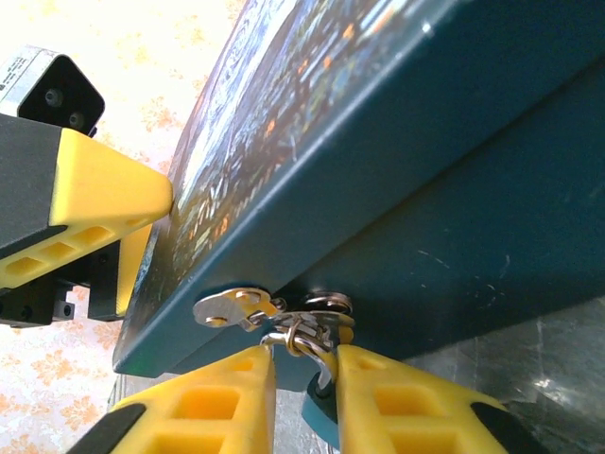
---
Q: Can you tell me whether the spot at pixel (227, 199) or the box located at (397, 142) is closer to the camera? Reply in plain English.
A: Closer: the box located at (397, 142)
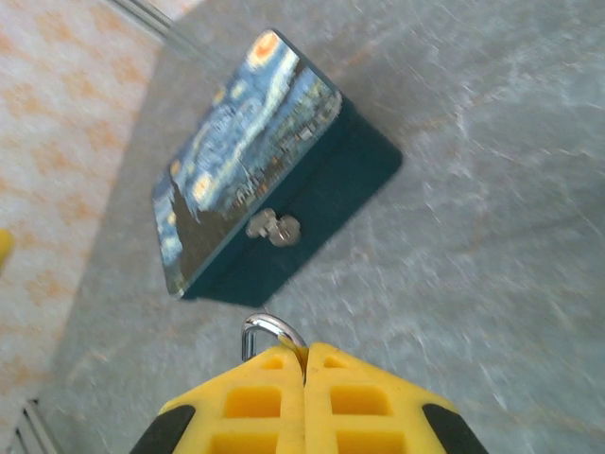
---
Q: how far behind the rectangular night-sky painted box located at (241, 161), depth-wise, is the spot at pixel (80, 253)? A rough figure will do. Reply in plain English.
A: About 42 centimetres.
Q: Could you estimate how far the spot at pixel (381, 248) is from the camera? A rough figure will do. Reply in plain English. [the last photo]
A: Close to 24 centimetres.
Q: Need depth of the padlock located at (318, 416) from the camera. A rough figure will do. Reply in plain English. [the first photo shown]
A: About 10 centimetres from the camera.
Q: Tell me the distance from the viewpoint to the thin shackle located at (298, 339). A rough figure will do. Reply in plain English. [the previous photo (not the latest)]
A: Somewhere near 8 centimetres.
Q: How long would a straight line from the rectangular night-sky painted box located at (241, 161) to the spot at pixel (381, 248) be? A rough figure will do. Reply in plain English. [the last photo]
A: It's about 11 centimetres.
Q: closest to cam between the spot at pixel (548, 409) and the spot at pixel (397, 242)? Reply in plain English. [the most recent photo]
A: It looks like the spot at pixel (548, 409) is nearer.
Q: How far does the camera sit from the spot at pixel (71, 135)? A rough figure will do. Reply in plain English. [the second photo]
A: About 65 centimetres.
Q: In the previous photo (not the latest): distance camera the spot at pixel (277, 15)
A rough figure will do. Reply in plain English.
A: About 9 centimetres.
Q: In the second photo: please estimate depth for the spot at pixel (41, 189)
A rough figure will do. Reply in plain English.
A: Looks like 62 centimetres.
